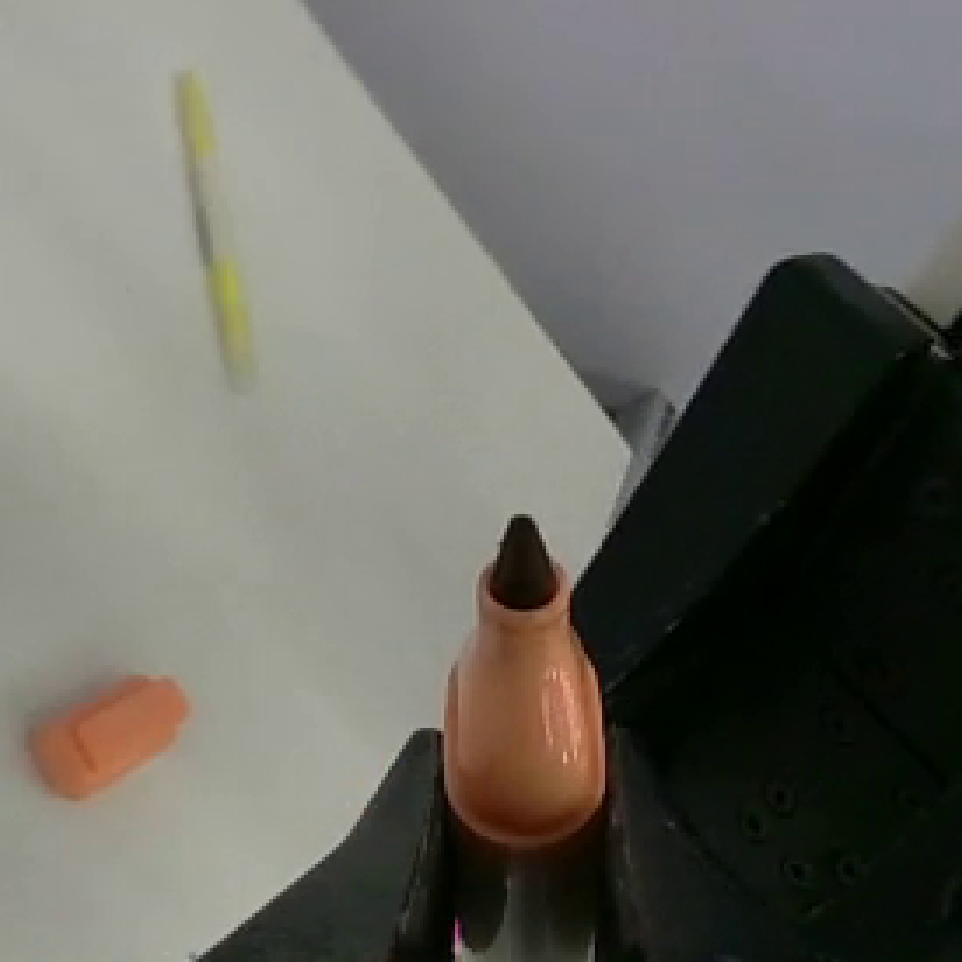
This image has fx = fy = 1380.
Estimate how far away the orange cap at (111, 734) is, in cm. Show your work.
Physical size ≈ 4.6 cm
Edge pixels: (40, 772), (186, 696)
Size in pixels = √((186 − 40)² + (772 − 696)²) = 165 px
Distance from the camera = focal length × physical size ÷ size in pixels = 1380 × 4.6 ÷ 165 = 38.5 cm
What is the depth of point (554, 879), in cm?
12.4
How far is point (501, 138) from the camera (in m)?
0.728
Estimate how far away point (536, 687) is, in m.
0.117
